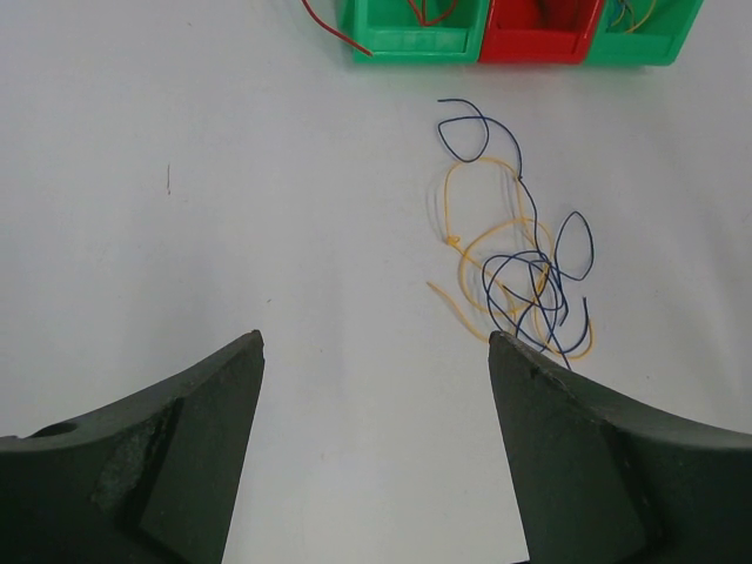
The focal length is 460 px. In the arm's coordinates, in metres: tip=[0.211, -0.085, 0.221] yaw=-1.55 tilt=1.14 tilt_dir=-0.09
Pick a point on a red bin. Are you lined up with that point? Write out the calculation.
Red bin: at (521, 32)
Spot straight below the gripper: (309, 374)
Error right in the picture ≈ 0.181 m
Error up in the picture ≈ 0.312 m
Picture right, in the arm's axes = (cos(yaw), sin(yaw)) = (cos(-1.55), sin(-1.55)) = (0.021, -1.000)
Picture up, in the arm's axes = (-sin(yaw), cos(yaw)) = (1.000, 0.021)
Move = error right × picture right + error up × picture up = 0.181 × (0.021, -1.000) + 0.312 × (1.000, 0.021) = (0.316, -0.174) m
Target = tip + move = (0.211, -0.085) + (0.316, -0.174) = (0.527, -0.259) m
Distance to move = √(0.316² + (-0.174)²) = 0.361 m
Lined up (within 0.02 m)? 0.361 ≥ 0.02, so no
